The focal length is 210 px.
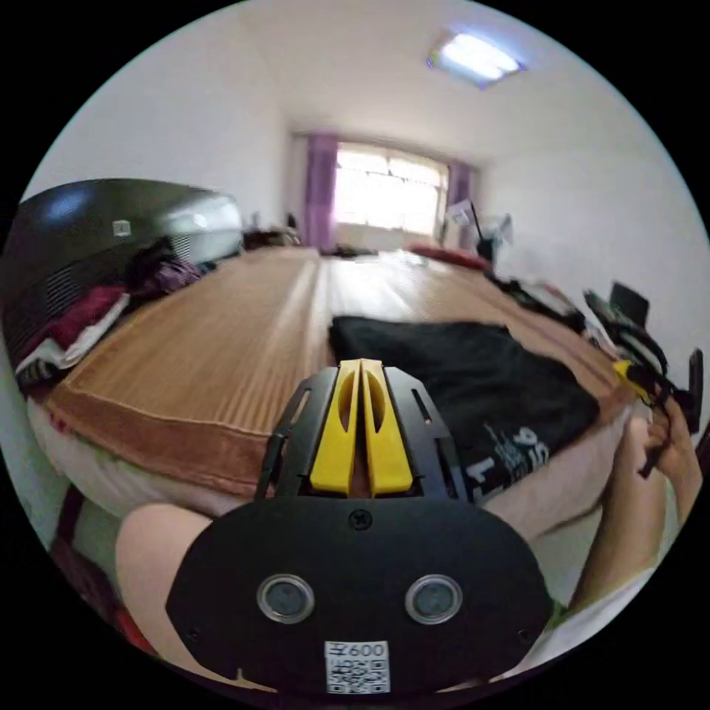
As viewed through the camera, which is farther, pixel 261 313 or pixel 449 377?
pixel 261 313

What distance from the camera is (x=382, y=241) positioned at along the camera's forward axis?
694.2cm

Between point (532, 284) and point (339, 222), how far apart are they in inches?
274.73

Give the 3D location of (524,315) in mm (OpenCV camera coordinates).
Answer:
(1146, -330, 1156)

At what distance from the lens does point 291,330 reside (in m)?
0.69

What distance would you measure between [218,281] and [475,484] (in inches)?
65.28

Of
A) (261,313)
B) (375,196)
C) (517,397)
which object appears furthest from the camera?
(375,196)

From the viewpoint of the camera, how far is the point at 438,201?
6.25m

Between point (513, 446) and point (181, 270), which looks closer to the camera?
point (513, 446)

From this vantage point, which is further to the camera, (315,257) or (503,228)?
(503,228)

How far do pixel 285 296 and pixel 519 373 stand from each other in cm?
104.3

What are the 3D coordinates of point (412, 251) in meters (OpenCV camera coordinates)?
(0.902, -1.888, 3.196)

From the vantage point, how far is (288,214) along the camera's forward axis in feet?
18.50

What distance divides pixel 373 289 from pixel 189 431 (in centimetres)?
116.8

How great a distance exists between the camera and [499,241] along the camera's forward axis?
4494mm

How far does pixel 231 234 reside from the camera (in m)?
2.91

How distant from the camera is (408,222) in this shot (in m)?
6.71

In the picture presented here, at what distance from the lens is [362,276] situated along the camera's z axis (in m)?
1.52

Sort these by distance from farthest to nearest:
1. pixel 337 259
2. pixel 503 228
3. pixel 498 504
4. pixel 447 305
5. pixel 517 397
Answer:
pixel 503 228 > pixel 337 259 > pixel 447 305 > pixel 517 397 > pixel 498 504

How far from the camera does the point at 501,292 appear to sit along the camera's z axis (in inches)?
63.35

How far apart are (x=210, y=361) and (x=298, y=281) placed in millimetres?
921

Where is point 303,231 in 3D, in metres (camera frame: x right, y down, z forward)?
(-1.884, -4.479, 6.146)

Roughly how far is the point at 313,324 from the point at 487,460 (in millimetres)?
667
